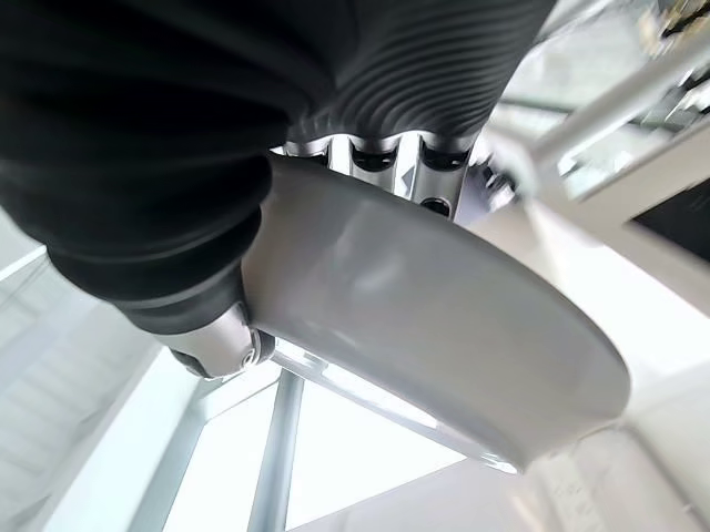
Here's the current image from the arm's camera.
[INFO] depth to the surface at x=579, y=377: 3.5 inches.
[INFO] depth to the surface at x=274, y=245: 3.5 inches.
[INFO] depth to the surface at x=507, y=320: 3.3 inches.
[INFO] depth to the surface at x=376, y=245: 3.3 inches.
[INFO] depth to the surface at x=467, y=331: 3.4 inches.
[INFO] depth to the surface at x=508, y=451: 3.8 inches.
